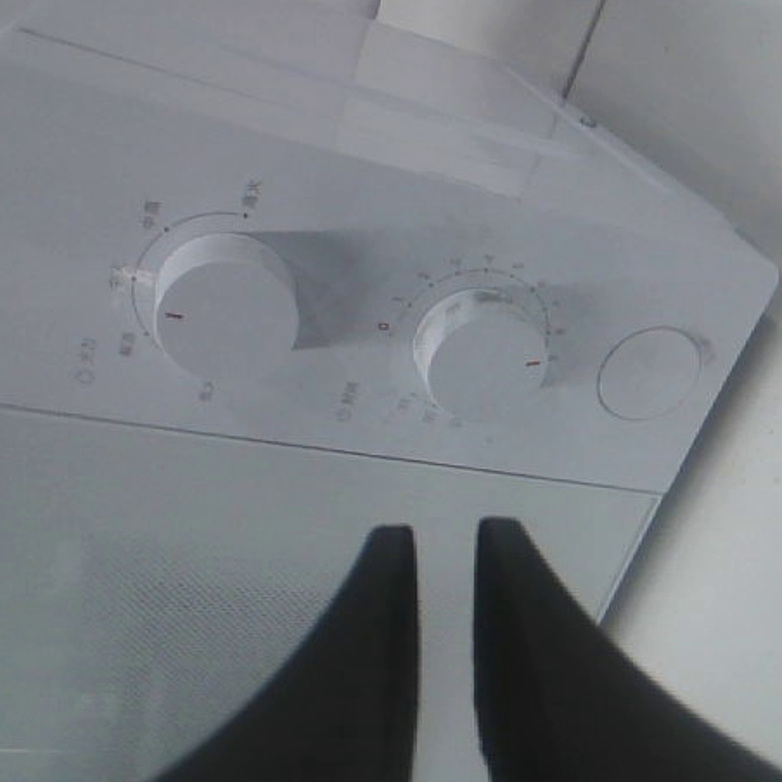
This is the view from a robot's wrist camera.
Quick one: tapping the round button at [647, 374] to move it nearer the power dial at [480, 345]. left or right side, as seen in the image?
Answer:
right
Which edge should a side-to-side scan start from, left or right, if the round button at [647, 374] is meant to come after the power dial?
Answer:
left
